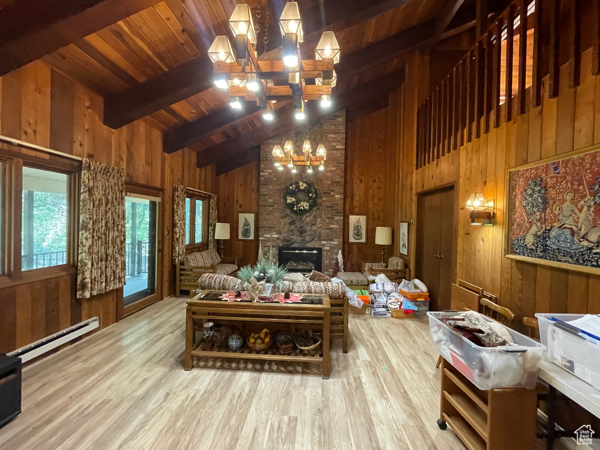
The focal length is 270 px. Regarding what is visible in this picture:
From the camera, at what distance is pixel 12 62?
2076mm

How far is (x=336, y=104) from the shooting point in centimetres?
626

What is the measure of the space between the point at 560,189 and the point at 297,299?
7.87ft

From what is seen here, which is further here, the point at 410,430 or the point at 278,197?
the point at 278,197

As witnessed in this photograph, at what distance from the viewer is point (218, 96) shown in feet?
13.3

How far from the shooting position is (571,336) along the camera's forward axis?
138 cm

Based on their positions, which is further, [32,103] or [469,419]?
[32,103]

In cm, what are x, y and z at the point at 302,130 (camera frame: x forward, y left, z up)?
(653, -6, 233)

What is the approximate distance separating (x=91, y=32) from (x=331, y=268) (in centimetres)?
562

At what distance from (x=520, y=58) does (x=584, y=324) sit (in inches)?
90.4

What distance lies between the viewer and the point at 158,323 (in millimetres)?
3734

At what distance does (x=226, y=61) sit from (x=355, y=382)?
293 cm

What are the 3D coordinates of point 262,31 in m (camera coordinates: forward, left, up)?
(3.05, 0.44, 2.22)

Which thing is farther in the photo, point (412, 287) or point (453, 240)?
point (412, 287)

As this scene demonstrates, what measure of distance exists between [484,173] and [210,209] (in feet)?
18.3

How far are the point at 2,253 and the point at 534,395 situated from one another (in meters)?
4.26

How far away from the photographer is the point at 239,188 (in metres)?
7.08

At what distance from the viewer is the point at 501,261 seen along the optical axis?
2.70 meters

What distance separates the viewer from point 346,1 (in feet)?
10.4

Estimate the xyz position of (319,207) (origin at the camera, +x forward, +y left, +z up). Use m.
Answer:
(6.54, -0.48, 0.44)

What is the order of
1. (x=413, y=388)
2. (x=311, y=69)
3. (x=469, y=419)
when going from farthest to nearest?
(x=413, y=388), (x=311, y=69), (x=469, y=419)

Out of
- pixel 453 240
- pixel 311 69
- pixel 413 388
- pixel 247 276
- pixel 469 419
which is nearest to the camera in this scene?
pixel 469 419

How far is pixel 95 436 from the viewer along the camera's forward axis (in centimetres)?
178
